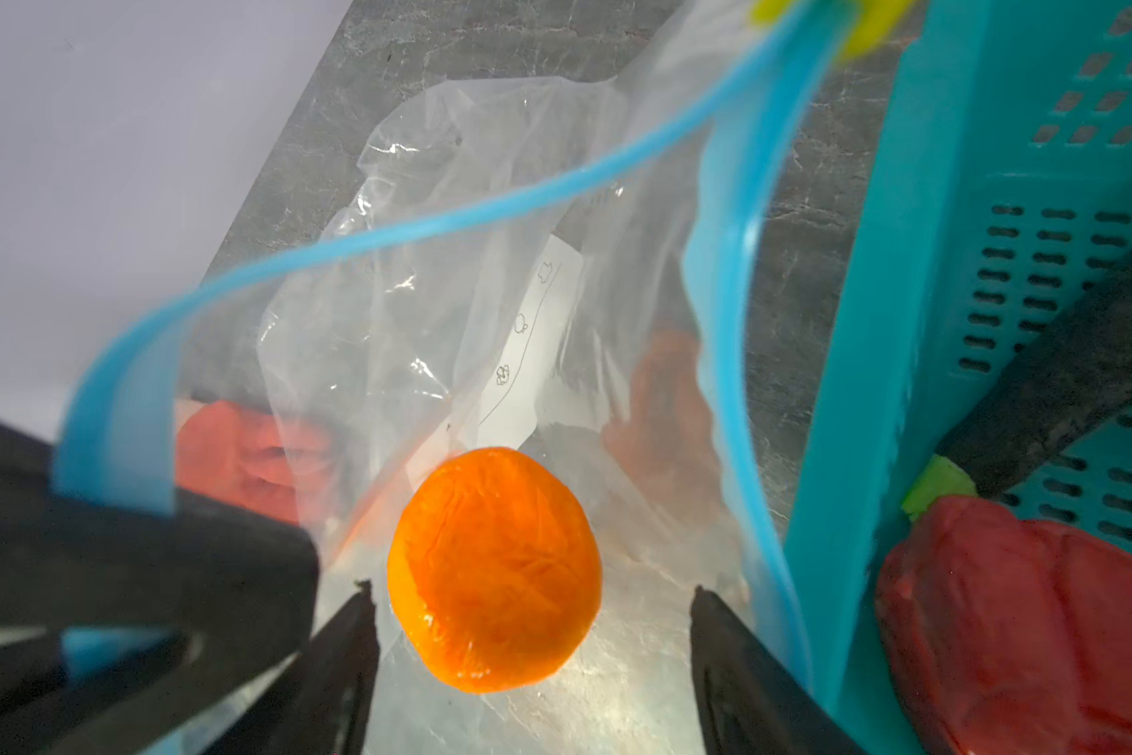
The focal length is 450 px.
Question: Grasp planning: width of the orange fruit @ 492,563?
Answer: approximately 5.5 centimeters

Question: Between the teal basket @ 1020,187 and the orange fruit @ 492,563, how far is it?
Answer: approximately 24.9 centimeters

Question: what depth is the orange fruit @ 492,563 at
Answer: approximately 11.4 centimeters

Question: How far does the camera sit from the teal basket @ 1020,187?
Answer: approximately 18.6 centimeters

